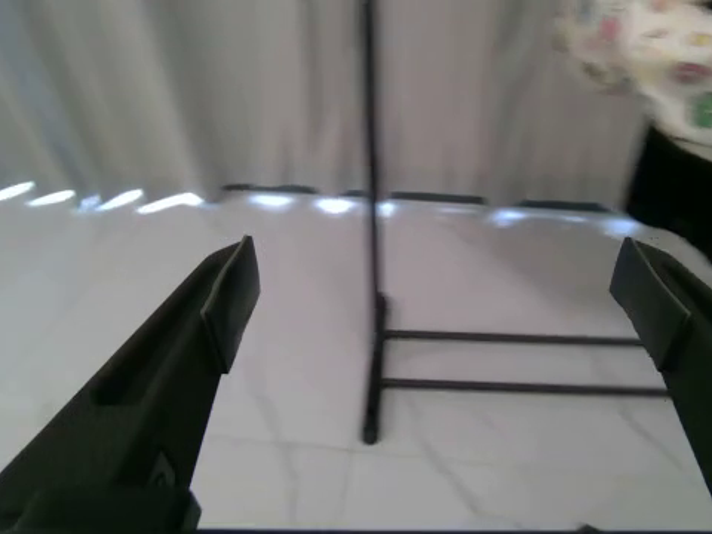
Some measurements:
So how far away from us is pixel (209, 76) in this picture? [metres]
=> 1.44
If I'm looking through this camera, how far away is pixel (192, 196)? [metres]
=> 1.64
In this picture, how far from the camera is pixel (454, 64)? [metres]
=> 1.31
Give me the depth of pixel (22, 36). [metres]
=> 1.34
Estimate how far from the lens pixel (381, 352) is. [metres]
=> 1.10
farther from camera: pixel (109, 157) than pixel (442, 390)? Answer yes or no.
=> yes
